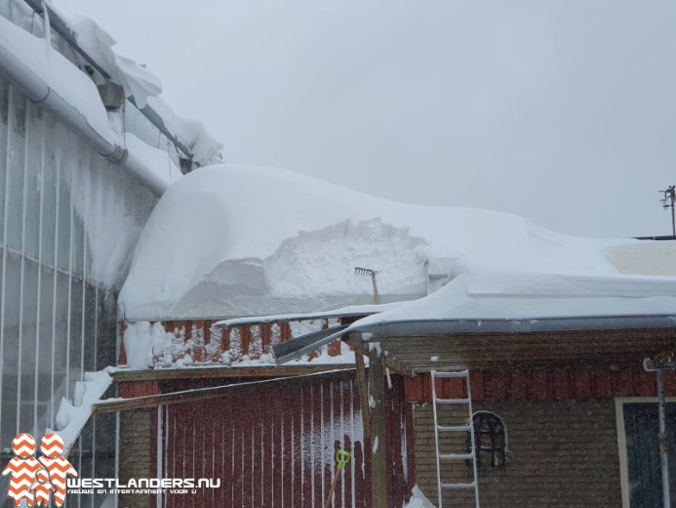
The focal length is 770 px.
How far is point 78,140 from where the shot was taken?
9844 mm

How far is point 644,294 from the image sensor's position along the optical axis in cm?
504

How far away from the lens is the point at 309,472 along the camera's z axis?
32.1ft

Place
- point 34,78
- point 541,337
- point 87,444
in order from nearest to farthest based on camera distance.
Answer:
point 541,337 → point 34,78 → point 87,444

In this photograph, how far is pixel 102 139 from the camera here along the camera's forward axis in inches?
389

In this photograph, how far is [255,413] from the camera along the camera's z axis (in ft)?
32.7

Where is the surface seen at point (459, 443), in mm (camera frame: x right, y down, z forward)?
(1399, 2166, 8883)

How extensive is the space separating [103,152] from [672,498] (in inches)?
317

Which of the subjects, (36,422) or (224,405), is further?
(224,405)

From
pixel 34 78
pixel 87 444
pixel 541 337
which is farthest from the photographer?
pixel 87 444

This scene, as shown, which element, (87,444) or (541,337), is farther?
(87,444)

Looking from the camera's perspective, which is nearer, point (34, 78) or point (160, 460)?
point (34, 78)

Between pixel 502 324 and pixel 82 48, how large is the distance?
762 cm

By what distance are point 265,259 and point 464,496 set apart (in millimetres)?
3764

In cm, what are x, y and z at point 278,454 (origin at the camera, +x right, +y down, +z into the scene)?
(-76, 255, 986)

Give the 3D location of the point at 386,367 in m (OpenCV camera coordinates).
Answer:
(0.49, 1.14, 7.75)

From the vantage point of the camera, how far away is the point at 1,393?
7.70 metres

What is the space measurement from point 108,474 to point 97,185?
3803 millimetres

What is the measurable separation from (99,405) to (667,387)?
6336 millimetres

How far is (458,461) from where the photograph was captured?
347 inches

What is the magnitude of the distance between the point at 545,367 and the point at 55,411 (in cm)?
560

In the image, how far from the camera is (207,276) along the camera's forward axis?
9992mm

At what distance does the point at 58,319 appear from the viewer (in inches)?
358
